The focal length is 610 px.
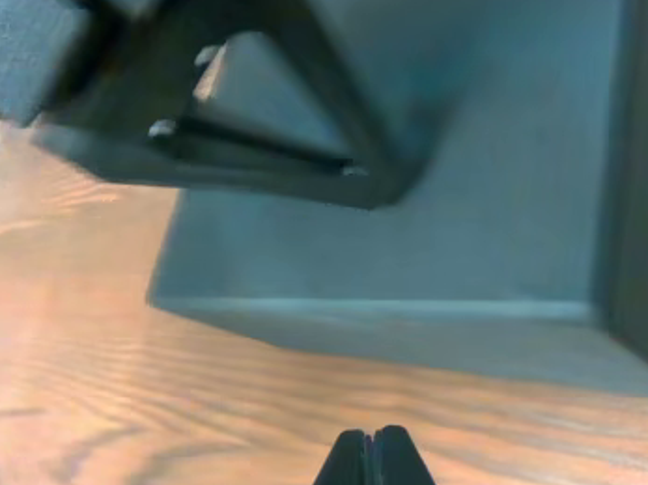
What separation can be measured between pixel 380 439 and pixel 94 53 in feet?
0.308

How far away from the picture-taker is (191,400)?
0.360 metres

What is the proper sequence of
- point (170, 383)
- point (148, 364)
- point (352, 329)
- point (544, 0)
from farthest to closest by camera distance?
point (148, 364), point (170, 383), point (352, 329), point (544, 0)

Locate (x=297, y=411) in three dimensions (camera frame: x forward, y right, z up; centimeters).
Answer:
(29.9, -1.2, -8.3)

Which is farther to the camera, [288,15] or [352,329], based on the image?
[352,329]

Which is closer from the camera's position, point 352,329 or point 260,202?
point 352,329

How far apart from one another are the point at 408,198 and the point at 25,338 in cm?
49.4

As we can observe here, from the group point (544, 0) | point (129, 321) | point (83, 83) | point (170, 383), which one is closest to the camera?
point (83, 83)

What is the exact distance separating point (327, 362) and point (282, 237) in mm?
106

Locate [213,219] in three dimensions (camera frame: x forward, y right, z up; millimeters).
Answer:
(252, -44, 9)

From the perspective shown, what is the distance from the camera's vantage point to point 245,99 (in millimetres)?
259

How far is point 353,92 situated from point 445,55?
0.159 feet

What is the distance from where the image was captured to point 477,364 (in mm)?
214

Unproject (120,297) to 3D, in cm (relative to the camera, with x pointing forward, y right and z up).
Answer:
(46.6, -15.2, -4.2)

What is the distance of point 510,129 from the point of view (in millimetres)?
155

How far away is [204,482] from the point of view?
0.327m

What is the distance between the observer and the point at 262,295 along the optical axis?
210mm

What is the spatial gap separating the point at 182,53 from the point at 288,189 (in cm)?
4.6

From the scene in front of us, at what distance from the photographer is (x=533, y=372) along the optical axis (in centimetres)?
20.2

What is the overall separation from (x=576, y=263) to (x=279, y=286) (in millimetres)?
103

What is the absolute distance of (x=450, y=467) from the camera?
232mm

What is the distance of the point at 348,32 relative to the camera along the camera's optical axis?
0.228m

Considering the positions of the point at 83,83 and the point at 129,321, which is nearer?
the point at 83,83
